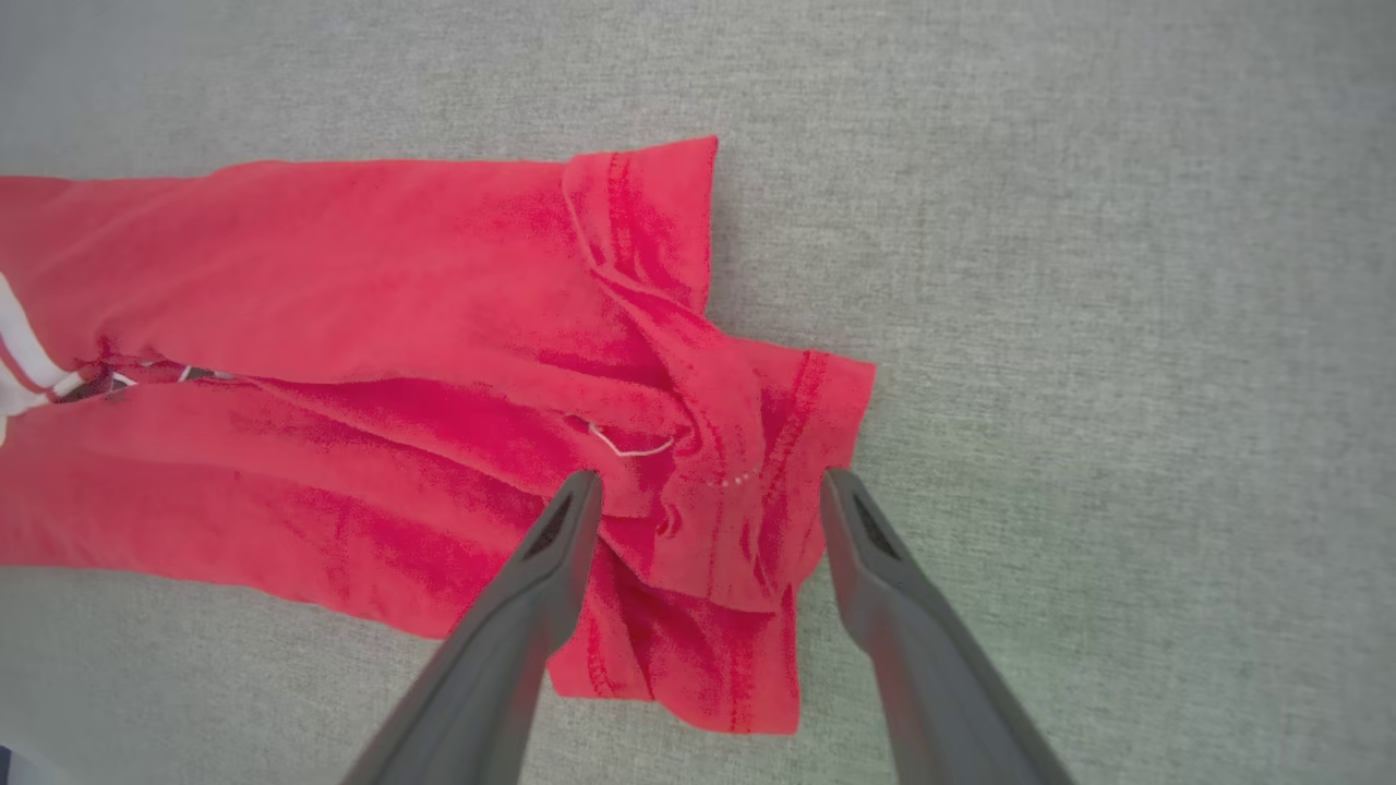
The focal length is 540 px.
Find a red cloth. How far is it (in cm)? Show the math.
Position in the image: (443, 309)
Endpoints: (362, 616), (462, 162)
Size in the image = sqrt((462 - 362)**2 + (616 - 162)**2) = 465 px
Physical size ~ 13.9 cm
Distance from the camera = focal length * physical size / size in the image = 540 * 13.9 / 465 = 16.1 cm
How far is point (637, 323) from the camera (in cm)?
13.0
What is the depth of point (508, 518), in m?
0.15
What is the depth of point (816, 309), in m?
0.15
